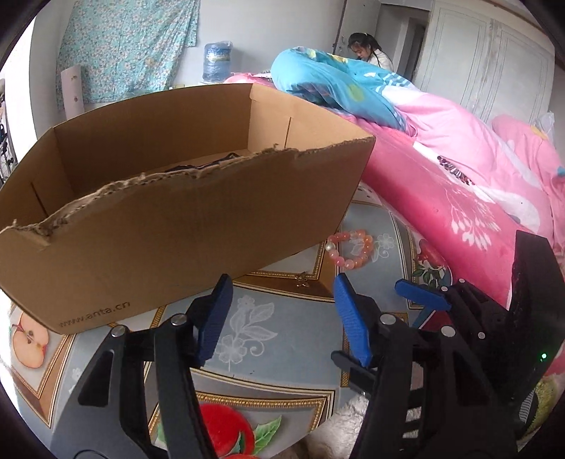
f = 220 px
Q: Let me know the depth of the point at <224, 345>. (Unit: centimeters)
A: 13.2 cm
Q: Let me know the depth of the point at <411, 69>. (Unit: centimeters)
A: 208.6 cm
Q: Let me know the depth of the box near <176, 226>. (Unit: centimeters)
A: 10.2 cm
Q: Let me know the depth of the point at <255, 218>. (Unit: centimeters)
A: 13.4 cm
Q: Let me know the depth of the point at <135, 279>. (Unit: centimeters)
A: 10.7 cm
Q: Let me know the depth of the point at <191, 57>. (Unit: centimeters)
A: 141.7 cm
